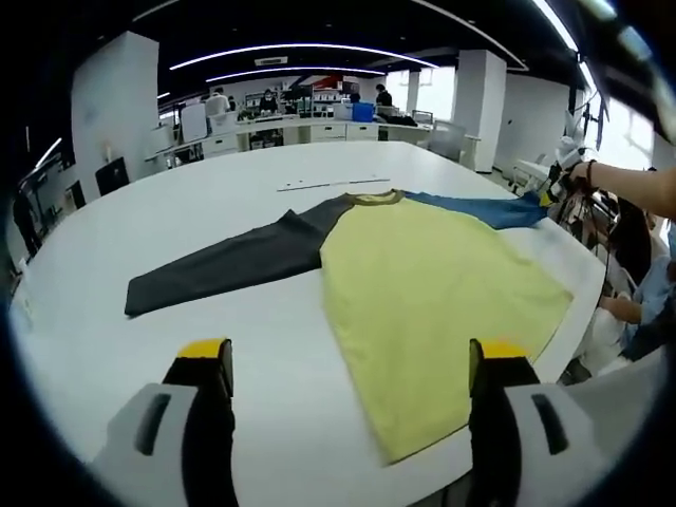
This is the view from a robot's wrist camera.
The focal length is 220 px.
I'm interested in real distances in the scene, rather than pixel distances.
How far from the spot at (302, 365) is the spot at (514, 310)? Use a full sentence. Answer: The actual distance between the spot at (514, 310) and the spot at (302, 365) is close to 0.261 m.
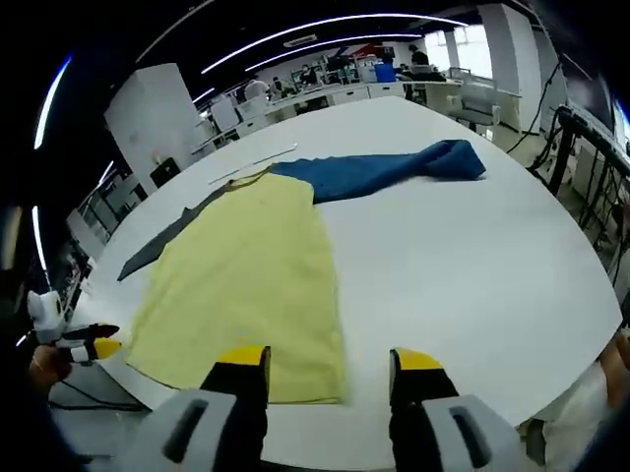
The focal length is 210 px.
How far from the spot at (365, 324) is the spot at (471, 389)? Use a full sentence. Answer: The actual distance between the spot at (471, 389) and the spot at (365, 324) is close to 0.099 m.
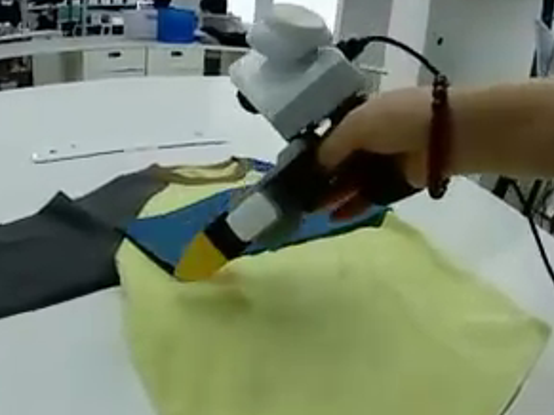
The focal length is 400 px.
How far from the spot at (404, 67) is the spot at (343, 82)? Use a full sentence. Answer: The actual distance between the spot at (343, 82) and the spot at (404, 67) is close to 4.618 m.
